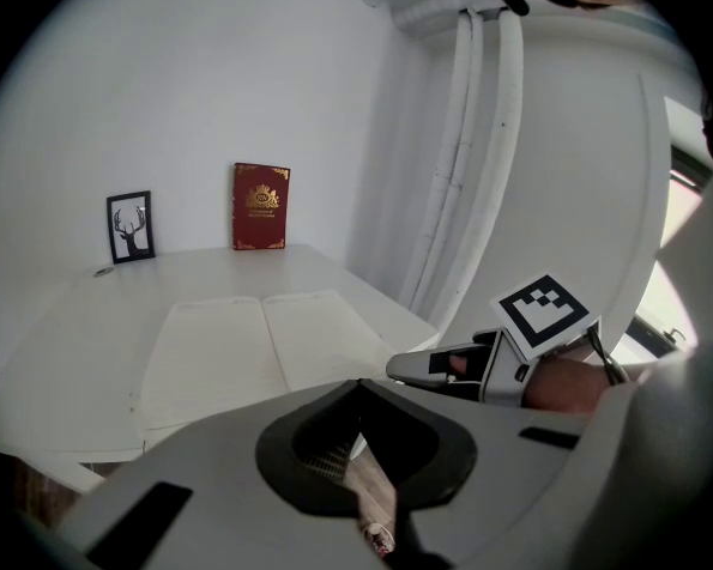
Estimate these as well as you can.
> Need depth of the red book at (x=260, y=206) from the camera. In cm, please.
50.4 centimeters
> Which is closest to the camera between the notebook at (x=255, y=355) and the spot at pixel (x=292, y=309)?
the notebook at (x=255, y=355)
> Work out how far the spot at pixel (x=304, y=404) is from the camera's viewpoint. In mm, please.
75 millimeters
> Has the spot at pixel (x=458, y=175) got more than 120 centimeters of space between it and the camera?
no
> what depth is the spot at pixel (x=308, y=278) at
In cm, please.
42.2 centimeters
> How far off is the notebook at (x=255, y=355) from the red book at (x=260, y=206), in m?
0.492 meters
